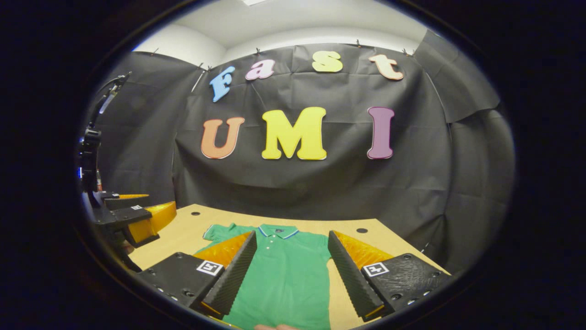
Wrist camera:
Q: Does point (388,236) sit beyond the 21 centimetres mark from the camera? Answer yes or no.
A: Yes.
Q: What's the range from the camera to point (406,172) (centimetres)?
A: 61.0 centimetres.
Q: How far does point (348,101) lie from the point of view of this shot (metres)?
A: 0.674 metres.
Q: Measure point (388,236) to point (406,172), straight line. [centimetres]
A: 39.1 centimetres.
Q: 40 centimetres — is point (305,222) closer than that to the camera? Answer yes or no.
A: No.
